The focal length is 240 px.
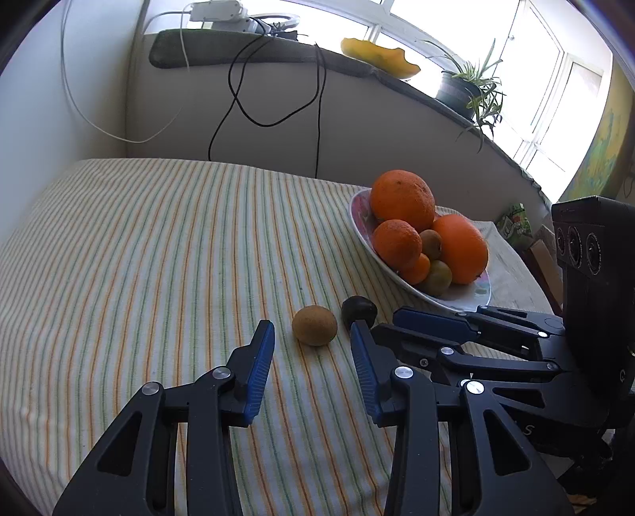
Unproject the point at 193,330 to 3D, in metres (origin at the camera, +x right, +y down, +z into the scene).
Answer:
(-0.071, 0.040, 0.129)

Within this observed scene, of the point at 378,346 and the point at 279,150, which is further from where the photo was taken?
the point at 279,150

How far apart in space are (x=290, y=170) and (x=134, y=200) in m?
0.358

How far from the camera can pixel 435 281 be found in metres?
0.190

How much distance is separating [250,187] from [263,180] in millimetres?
26

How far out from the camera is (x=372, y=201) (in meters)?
0.231

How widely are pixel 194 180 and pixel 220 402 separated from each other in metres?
0.235

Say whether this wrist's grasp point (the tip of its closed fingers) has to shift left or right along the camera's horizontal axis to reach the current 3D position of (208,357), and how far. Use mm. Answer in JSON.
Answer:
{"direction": "left", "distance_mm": 58}

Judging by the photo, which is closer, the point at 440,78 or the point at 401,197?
the point at 401,197

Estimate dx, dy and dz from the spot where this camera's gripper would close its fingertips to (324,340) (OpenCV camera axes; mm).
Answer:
(7, 11, 11)

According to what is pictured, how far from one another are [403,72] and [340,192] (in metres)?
0.348

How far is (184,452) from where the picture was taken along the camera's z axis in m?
0.079

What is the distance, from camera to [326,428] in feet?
0.359

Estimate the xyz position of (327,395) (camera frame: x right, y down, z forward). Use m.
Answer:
(0.008, 0.075, 0.124)

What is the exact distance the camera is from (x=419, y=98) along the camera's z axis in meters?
0.398

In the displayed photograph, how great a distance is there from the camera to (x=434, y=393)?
0.063 meters

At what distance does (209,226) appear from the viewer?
0.192m

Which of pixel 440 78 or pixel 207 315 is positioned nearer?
pixel 207 315

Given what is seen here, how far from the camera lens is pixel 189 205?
201 mm

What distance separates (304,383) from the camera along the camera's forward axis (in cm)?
12.6

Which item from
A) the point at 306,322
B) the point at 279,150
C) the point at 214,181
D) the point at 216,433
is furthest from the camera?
the point at 279,150

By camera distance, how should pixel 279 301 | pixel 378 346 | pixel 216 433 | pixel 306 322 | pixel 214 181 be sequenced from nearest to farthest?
pixel 216 433
pixel 378 346
pixel 306 322
pixel 279 301
pixel 214 181

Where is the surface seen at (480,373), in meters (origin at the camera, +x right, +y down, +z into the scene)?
(0.070, 0.046, 0.077)

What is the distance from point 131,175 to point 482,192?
0.868 meters

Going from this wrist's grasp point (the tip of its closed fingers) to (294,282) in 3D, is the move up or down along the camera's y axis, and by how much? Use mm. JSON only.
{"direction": "up", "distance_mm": 21}

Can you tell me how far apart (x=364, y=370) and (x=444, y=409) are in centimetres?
3.5

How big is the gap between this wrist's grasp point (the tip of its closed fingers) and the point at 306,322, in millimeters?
8
